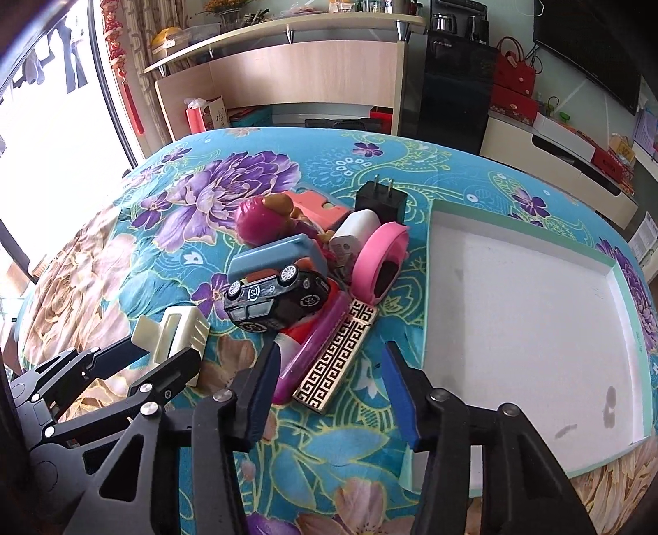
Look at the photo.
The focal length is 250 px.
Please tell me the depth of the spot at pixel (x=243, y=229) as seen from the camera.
I'd estimate 0.161 m.
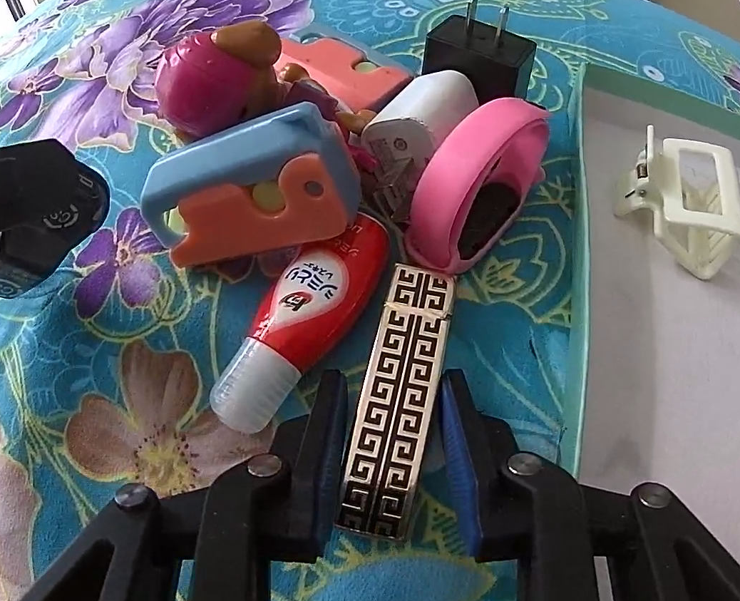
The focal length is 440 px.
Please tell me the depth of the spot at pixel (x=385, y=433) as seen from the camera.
I'd estimate 0.111 m.
